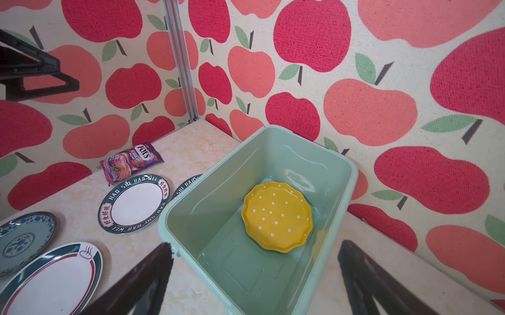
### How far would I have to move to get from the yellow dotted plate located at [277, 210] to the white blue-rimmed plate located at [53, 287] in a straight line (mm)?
roughly 522 mm

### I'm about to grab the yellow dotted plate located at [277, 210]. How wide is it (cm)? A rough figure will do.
roughly 19 cm

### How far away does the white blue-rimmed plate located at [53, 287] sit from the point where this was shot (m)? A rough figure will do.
roughly 0.38 m

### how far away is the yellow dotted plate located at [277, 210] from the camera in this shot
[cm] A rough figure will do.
roughly 51 cm

